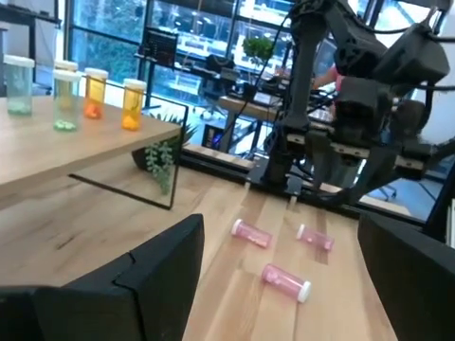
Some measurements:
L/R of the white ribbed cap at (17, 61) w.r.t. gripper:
Left.
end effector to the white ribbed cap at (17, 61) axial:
0.250 m.
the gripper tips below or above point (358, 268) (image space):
Above.
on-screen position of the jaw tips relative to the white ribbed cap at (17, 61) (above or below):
Below.
